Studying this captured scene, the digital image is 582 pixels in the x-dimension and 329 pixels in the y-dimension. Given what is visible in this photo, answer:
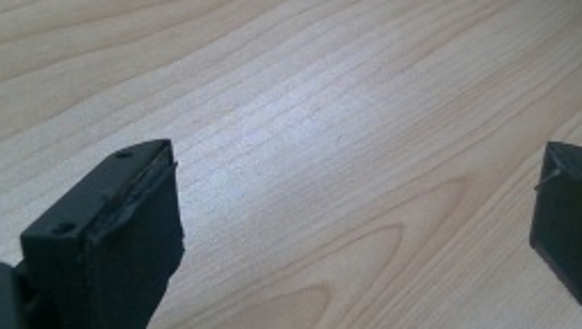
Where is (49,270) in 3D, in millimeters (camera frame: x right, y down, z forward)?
(-35, 15, 73)

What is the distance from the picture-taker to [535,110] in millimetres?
235

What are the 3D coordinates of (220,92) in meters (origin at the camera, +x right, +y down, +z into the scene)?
(-0.026, -0.027, 0.188)

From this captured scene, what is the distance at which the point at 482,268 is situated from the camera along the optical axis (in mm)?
190

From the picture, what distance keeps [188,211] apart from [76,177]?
3.6 cm

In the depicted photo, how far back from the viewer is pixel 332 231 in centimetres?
17.8

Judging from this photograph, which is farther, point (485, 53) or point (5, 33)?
point (485, 53)

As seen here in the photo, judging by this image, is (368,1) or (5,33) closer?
(5,33)

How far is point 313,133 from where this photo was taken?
7.59 inches

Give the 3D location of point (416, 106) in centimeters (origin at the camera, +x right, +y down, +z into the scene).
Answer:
(5.5, -2.5, 21.4)

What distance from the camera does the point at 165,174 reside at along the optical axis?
10.0cm

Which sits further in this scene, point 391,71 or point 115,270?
point 391,71

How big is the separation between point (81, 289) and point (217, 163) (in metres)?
0.10

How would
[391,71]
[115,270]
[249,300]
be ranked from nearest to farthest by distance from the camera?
1. [115,270]
2. [249,300]
3. [391,71]

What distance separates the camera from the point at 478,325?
17.9cm

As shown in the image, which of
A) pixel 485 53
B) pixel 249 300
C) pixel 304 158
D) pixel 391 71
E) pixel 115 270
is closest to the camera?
pixel 115 270

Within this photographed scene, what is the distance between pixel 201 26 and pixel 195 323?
11.2 centimetres

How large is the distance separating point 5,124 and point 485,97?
7.63 inches

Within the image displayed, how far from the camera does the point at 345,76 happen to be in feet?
0.69

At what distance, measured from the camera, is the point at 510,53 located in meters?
0.25

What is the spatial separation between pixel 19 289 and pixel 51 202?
9.0 cm

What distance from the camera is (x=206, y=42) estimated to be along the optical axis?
0.643 ft
